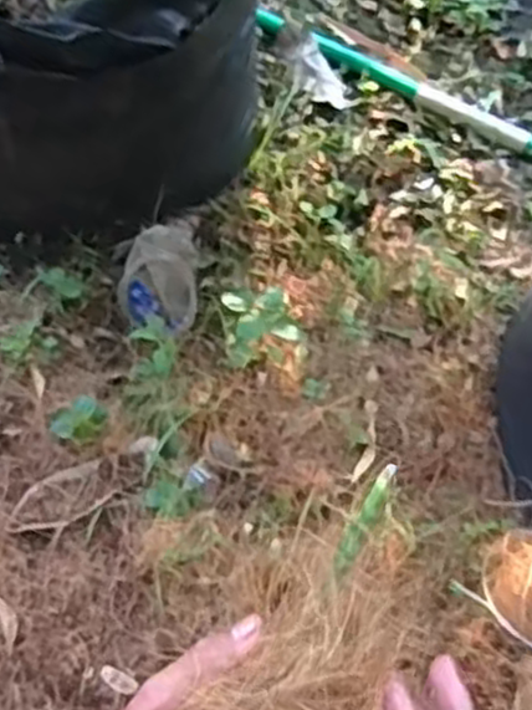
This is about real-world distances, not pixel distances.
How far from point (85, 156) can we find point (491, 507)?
0.44 m

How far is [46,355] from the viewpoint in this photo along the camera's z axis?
767mm

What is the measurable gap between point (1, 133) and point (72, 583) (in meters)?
0.34

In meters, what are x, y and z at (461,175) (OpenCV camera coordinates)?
(0.198, -0.183, 0.958)

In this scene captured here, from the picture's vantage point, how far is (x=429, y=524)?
2.415ft

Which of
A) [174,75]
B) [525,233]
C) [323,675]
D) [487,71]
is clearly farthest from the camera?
[487,71]

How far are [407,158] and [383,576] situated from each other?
45.9 centimetres

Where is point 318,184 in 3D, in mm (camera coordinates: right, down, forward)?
(51, -168, 909)

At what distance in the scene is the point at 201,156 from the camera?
83.4 centimetres

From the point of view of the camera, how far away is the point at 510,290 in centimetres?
88.1

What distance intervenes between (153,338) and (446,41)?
1.855 feet

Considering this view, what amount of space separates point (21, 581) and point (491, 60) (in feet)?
2.56

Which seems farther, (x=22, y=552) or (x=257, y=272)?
(x=257, y=272)

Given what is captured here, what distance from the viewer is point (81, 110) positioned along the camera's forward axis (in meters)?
0.70

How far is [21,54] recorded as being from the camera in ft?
2.00

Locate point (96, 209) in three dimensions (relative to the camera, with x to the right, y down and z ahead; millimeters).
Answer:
(-149, -127, 785)

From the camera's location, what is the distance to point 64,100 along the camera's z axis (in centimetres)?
68.4

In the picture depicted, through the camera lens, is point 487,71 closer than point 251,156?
No

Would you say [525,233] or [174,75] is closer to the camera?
[174,75]

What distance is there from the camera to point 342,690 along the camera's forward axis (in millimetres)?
347

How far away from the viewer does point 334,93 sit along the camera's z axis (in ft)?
3.25

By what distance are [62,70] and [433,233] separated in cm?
41.6

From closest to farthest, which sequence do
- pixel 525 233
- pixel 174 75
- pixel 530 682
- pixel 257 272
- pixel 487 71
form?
pixel 530 682 < pixel 174 75 < pixel 257 272 < pixel 525 233 < pixel 487 71
